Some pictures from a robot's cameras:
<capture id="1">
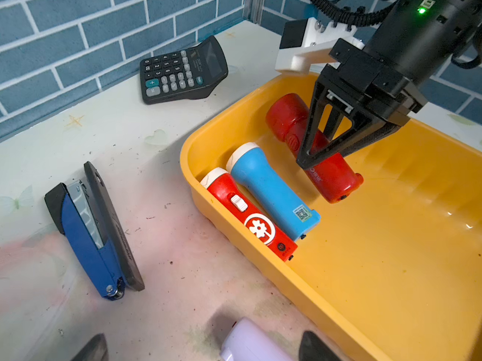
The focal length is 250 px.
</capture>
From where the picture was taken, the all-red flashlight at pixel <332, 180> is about 27.9 cm away.
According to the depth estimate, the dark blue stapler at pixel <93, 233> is 23.0 cm from the camera.
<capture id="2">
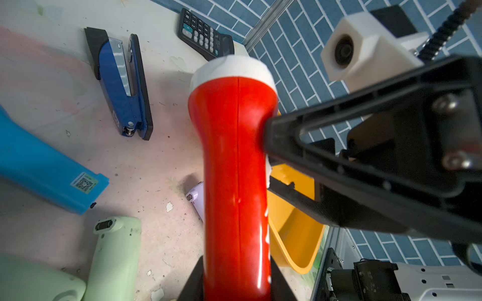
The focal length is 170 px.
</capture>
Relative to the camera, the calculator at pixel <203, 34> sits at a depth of 41.9 cm.
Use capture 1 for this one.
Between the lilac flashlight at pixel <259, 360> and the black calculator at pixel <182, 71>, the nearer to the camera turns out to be the lilac flashlight.
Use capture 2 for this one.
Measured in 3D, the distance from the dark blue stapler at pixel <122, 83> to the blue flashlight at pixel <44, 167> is 12.5 cm.
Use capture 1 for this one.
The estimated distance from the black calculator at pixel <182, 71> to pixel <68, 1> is 17.6 cm.
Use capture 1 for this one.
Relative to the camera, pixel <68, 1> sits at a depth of 32.0 cm.
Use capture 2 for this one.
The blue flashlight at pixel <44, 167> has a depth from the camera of 14.4 cm.
